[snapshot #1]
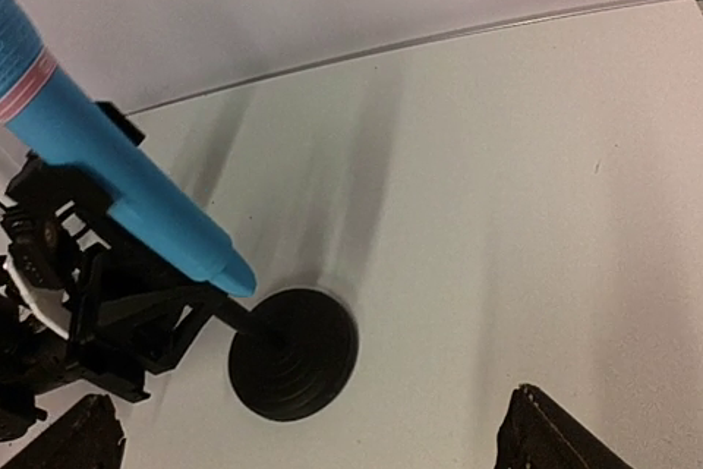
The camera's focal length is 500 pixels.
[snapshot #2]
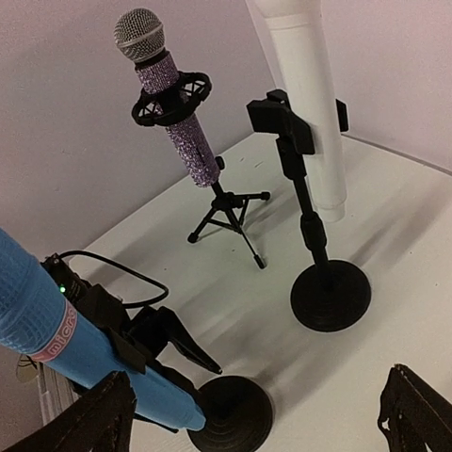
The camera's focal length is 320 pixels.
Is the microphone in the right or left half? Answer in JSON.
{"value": "right"}
